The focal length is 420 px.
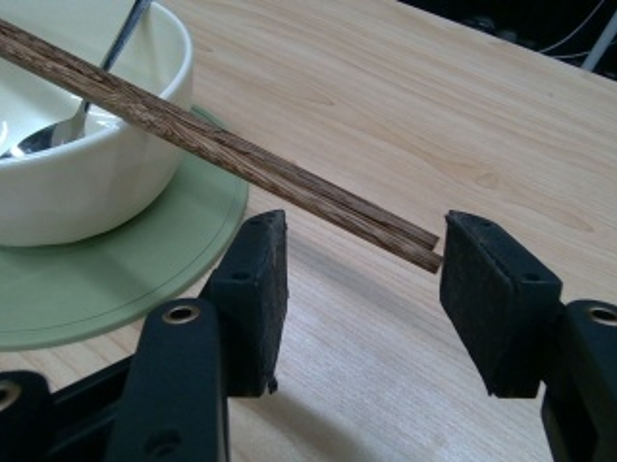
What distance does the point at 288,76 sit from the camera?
280 millimetres

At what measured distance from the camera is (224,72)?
0.911 ft

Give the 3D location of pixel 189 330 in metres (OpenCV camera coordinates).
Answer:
(-0.019, 0.016, 0.067)

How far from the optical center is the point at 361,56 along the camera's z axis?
11.90 inches

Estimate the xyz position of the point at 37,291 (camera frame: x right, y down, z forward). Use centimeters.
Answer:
(-10.3, 2.3, 16.5)

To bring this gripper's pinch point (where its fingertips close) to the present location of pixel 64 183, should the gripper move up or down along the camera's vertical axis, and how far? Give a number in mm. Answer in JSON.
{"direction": "up", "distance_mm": 21}

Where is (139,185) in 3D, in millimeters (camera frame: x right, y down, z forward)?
(-61, -16, 155)

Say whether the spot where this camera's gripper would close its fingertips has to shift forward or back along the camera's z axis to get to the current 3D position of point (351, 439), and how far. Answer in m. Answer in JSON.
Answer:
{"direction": "forward", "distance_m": 0.029}

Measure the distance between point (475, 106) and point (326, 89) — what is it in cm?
9.9

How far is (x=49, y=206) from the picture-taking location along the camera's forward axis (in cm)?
13.6

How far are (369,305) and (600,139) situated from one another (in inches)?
8.09

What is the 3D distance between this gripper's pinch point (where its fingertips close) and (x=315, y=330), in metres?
0.064

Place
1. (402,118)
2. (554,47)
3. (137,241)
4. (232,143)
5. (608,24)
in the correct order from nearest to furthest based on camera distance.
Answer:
(232,143)
(137,241)
(402,118)
(608,24)
(554,47)

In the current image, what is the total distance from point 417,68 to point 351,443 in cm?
25.6

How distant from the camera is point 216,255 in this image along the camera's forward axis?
18.1 centimetres

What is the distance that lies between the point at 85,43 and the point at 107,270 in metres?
0.110

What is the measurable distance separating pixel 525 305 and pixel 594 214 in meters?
0.187

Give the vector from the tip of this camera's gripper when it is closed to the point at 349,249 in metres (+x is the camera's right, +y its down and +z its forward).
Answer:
(0.004, 0.002, 0.080)

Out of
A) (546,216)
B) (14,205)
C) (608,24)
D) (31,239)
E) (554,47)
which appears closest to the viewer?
(14,205)

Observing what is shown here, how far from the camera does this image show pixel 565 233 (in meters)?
0.206

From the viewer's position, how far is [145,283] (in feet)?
0.556

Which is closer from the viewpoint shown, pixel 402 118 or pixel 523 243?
pixel 523 243

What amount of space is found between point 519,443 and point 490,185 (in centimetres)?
13.2

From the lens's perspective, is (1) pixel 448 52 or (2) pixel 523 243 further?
(1) pixel 448 52

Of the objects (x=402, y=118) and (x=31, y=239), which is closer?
(x=31, y=239)

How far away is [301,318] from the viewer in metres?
0.168

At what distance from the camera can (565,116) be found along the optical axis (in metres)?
0.273
